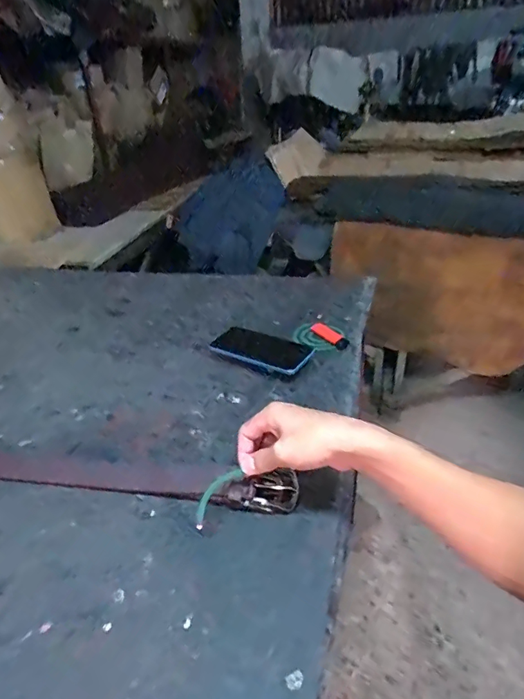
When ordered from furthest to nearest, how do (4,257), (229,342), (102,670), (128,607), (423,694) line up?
(4,257) → (423,694) → (229,342) → (128,607) → (102,670)

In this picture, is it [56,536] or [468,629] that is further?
[468,629]

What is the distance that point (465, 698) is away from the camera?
1.011m

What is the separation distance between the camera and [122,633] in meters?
0.393

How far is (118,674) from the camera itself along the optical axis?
36.5cm

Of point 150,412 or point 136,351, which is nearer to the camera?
point 150,412

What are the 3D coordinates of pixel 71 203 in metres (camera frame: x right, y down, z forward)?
(-1.021, -0.786, 2.423)

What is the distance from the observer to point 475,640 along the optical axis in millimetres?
1120

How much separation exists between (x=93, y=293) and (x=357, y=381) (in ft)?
2.179

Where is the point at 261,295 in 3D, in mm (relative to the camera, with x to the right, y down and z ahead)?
(-2, -116, 964)

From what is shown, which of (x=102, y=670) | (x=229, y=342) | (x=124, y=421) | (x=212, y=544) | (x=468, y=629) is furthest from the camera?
(x=468, y=629)

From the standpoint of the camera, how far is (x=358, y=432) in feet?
1.379

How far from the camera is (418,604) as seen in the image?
1.185 m

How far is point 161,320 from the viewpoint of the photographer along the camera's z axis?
88.1 centimetres

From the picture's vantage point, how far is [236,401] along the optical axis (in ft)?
2.168

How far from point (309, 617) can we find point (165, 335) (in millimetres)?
561

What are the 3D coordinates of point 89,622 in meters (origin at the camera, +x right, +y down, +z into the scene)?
(-0.154, 0.243, 0.403)

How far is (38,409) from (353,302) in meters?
0.589

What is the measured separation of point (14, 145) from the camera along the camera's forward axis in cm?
186.0

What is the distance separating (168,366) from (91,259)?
99.7 centimetres

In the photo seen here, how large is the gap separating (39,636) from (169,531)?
5.50 inches

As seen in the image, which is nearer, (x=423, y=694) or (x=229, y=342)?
(x=229, y=342)

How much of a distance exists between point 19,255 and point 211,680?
1.524 meters
